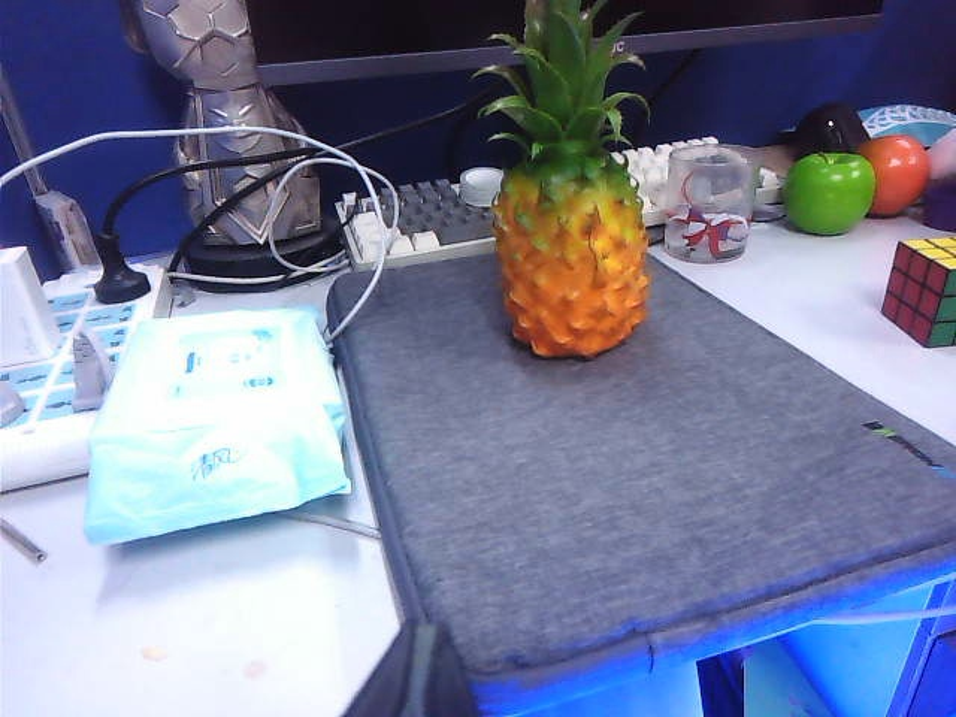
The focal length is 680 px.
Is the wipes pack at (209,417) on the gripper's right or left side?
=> It's left for the wipes pack at (209,417).
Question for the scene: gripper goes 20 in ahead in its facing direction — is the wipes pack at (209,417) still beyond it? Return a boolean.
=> False
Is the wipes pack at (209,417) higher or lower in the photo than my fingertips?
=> In the photo, the wipes pack at (209,417) appears higher than the fingertips.
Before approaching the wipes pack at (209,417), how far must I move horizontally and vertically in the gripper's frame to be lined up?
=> Go 5.2 in to the left and 4.3 in down.
